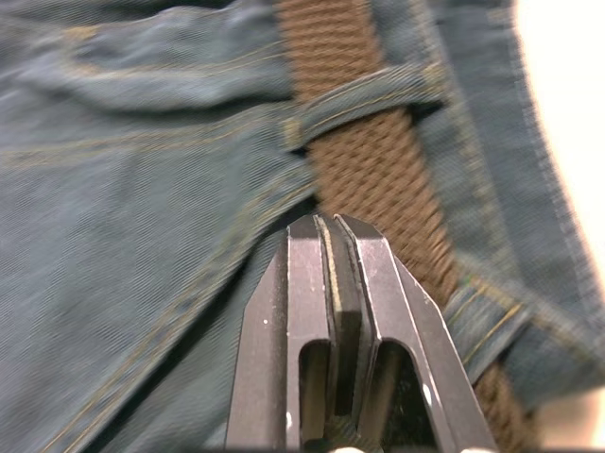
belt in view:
Yes.
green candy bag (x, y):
Not visible.
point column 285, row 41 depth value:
16cm.
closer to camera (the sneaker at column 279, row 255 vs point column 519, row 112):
No sneaker in view.
